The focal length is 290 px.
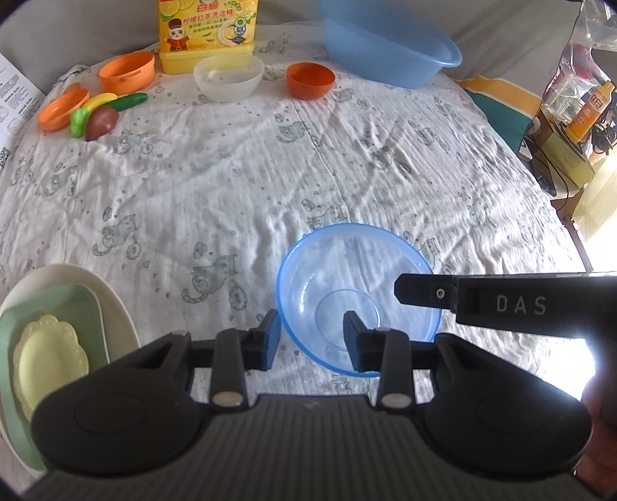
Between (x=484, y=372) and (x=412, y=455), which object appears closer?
(x=412, y=455)

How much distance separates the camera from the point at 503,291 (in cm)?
8.1

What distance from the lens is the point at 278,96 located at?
342mm

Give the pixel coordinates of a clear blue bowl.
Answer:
[358,296]

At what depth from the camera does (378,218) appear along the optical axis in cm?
26.7

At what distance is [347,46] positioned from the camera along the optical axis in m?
0.365

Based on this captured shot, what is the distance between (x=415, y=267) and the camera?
18.5cm

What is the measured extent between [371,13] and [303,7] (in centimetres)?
14.2

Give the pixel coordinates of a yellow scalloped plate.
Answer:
[50,354]

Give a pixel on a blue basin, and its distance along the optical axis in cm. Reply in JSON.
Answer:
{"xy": [390, 50], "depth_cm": 32.9}

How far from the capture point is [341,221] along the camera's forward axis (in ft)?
0.851

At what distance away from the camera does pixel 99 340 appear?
151 mm

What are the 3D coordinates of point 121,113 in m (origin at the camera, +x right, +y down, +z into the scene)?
(-0.250, -0.177, 0.287)

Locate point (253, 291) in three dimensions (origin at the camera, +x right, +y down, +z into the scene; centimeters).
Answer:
(-4.3, 3.3, 21.0)

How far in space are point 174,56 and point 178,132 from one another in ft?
0.539

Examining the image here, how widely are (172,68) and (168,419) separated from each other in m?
0.459

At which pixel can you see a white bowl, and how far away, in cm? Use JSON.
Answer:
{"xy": [228, 77], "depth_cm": 34.5}

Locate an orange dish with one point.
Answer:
(62, 110)

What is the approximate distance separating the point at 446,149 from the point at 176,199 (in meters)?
0.347

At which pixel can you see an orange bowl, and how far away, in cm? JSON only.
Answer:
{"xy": [310, 78], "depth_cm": 35.3}

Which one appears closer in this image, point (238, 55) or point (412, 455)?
point (412, 455)

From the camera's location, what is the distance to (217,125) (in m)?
0.294

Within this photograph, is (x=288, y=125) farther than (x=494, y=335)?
Yes
